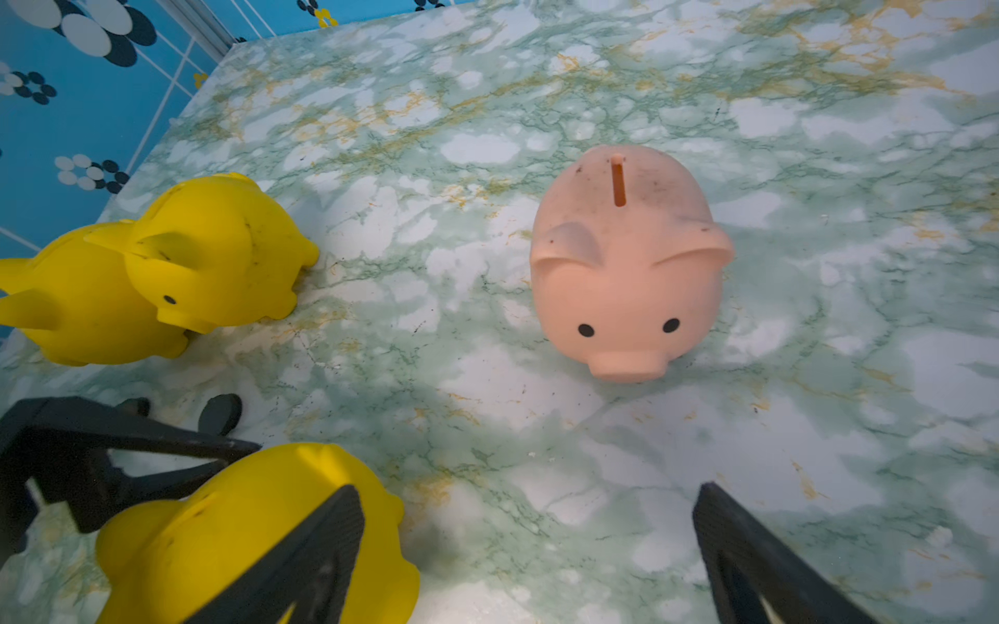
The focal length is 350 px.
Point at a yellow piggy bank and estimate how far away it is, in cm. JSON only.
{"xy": [216, 250], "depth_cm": 25.3}
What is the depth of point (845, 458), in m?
0.181
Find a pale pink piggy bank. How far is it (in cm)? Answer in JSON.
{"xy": [632, 252], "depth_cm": 14.6}
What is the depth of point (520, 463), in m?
0.216
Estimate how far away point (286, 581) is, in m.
0.075
